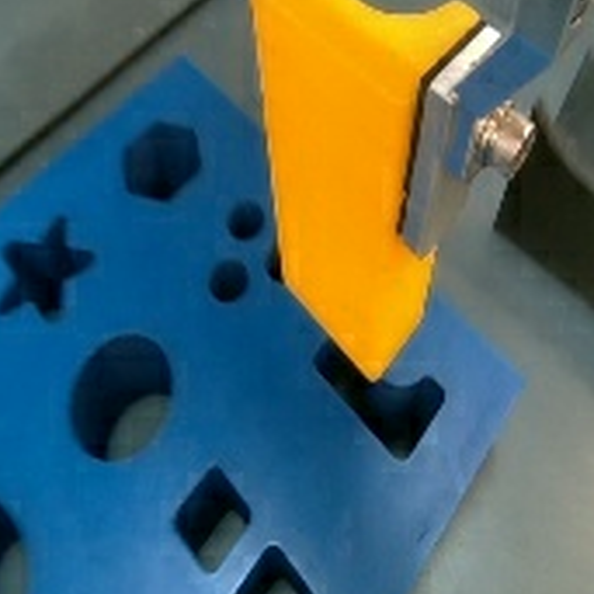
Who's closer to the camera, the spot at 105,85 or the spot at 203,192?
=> spot at 203,192
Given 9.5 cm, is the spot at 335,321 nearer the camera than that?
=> no
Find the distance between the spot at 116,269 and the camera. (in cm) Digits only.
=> 24.9
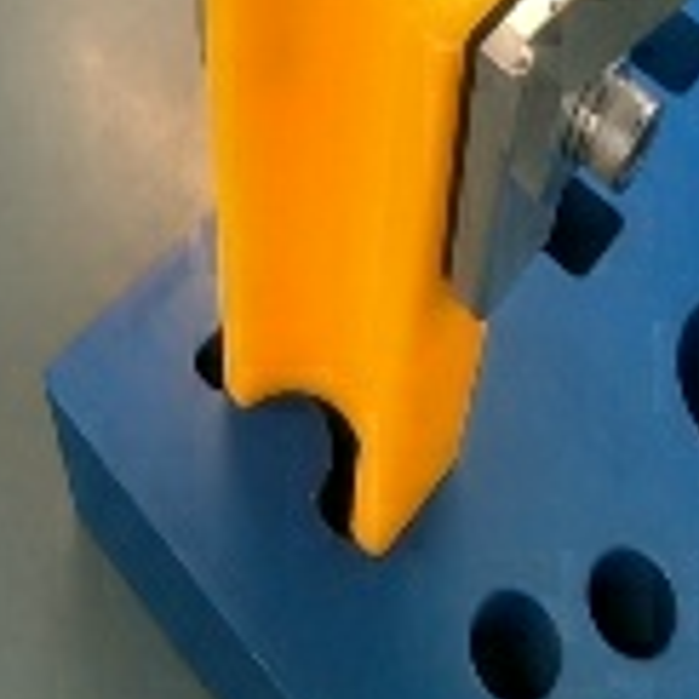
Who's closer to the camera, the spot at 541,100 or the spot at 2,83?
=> spot at 541,100
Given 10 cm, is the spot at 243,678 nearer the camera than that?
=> no
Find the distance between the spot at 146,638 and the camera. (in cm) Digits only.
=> 22.1
